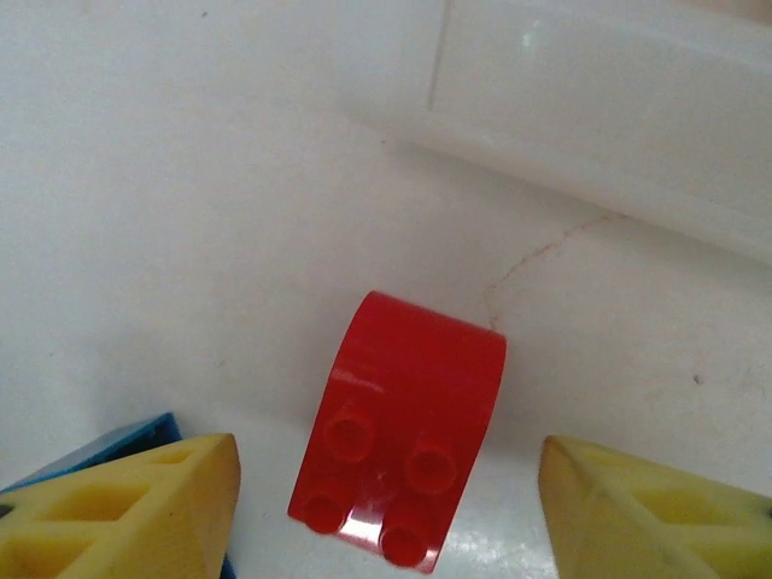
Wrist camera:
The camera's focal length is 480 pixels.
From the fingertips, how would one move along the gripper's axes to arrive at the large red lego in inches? 0.1 inches to the right; 0.5 inches up; 0.1 inches forward
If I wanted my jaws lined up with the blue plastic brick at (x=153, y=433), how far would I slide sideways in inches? 2.3 inches to the left
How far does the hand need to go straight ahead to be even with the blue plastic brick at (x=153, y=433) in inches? about 0.7 inches
